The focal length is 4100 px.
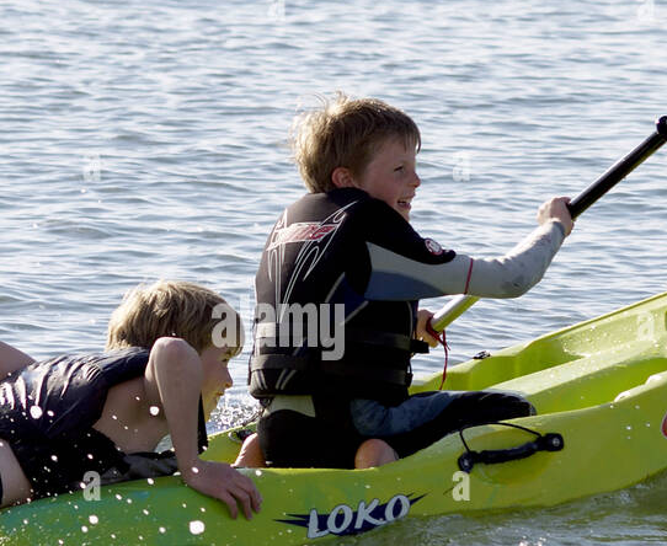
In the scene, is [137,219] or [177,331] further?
[137,219]

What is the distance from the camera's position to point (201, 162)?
22627 mm

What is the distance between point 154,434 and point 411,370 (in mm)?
1428

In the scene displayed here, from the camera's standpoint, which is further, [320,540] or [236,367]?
[236,367]

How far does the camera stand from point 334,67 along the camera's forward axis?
1067 inches

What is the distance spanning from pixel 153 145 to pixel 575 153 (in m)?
2.39

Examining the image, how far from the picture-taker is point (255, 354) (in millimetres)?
12566

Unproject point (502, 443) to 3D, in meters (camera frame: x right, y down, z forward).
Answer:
(0.53, 0.54, 12.92)

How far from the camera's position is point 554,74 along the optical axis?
2685 centimetres

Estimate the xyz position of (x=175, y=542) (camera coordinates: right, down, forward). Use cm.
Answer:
(-46, 78, 1188)

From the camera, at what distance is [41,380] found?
38.5ft

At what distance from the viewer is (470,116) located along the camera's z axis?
25018 mm

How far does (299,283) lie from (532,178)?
10.2 meters

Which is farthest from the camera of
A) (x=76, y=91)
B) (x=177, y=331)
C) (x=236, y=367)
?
(x=76, y=91)

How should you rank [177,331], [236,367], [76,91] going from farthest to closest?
[76,91]
[236,367]
[177,331]

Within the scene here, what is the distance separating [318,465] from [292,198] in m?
9.26

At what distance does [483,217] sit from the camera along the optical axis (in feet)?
68.3

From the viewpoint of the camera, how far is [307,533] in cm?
1228

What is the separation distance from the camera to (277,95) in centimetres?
2577

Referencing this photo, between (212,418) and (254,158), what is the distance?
322 inches

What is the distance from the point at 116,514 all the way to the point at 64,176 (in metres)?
10.2

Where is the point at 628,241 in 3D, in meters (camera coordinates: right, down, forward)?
(1.47, -0.16, 20.53)
